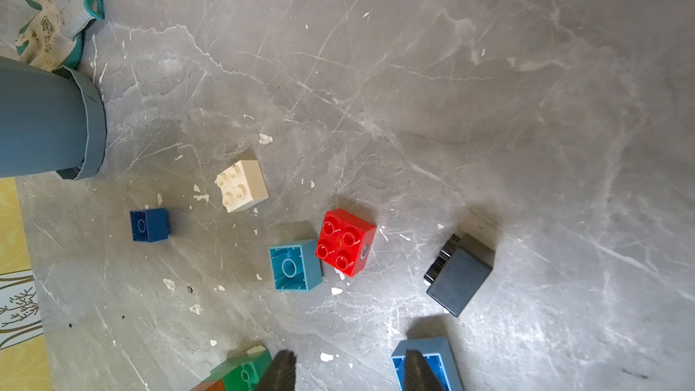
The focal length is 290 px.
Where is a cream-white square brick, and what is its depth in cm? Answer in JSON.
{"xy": [242, 186], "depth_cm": 23.5}
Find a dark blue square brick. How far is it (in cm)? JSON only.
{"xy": [150, 226], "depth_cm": 30.3}
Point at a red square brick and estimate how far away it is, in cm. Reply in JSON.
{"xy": [345, 241], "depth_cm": 19.4}
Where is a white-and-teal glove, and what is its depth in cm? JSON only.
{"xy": [61, 14], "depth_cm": 35.7}
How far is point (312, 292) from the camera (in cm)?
23.8
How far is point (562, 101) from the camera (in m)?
0.15
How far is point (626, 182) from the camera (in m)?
0.14
